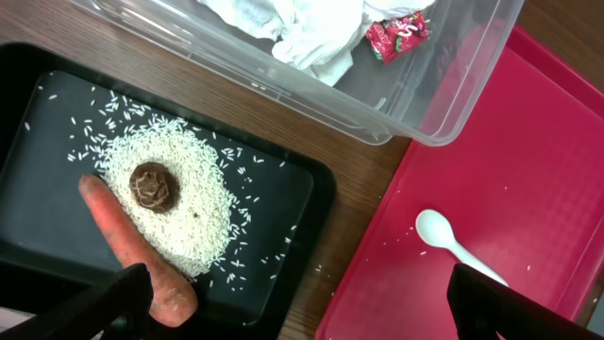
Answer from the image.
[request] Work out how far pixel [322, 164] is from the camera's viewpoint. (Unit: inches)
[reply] 11.0 in
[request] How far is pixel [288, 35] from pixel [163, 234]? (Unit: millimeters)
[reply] 202 mm
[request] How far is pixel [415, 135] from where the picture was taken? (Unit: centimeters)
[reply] 20.3 cm
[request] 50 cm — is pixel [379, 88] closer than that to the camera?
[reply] yep
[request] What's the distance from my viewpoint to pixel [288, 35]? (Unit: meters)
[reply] 0.247 m
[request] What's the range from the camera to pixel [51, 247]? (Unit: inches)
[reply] 10.2 in
